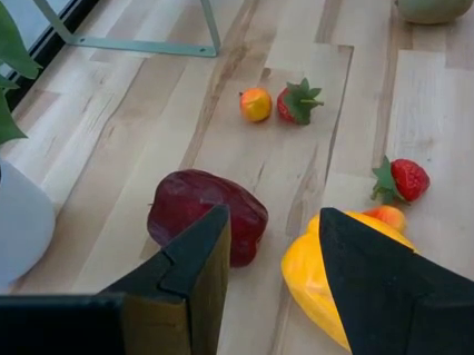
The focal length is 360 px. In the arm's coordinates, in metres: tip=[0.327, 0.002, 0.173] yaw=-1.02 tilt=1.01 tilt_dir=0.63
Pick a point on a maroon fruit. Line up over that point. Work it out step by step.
Maroon fruit: at (184, 197)
Going straight down, the gripper lands at: (287, 336)
Offset right in the picture ~ -0.062 m
Offset up in the picture ~ 0.075 m
Picture right, in the arm's axes = (cos(yaw), sin(yaw)) = (cos(-1.02), sin(-1.02)) = (0.523, -0.852)
Picture up, in the arm's axes = (-sin(yaw), cos(yaw)) = (0.852, 0.523)
Move = offset right * picture right + offset up * picture up = -0.062 * (0.523, -0.852) + 0.075 * (0.852, 0.523) = (0.031, 0.092) m
New position = tip + move = (0.327, 0.002) + (0.031, 0.092) = (0.358, 0.094) m
Length of the move = sqrt(0.031**2 + 0.092**2) = 0.097 m
Lined up before the move (within 0.02 m)? 0.097 >= 0.02, so no
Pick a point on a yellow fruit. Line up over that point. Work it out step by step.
Yellow fruit: at (310, 274)
Going straight down, the gripper lands at: (287, 336)
Offset right in the picture ~ 0.016 m
Offset up in the picture ~ 0.020 m
Picture right, in the arm's axes = (cos(yaw), sin(yaw)) = (cos(-1.02), sin(-1.02)) = (0.523, -0.852)
Picture up, in the arm's axes = (-sin(yaw), cos(yaw)) = (0.852, 0.523)
Move = offset right * picture right + offset up * picture up = 0.016 * (0.523, -0.852) + 0.020 * (0.852, 0.523) = (0.025, -0.003) m
New position = tip + move = (0.327, 0.002) + (0.025, -0.003) = (0.352, -0.001) m
Length of the move = sqrt(0.025**2 + (-0.003)**2) = 0.025 m
Lined up before the move (within 0.02 m)? 0.025 >= 0.02, so no
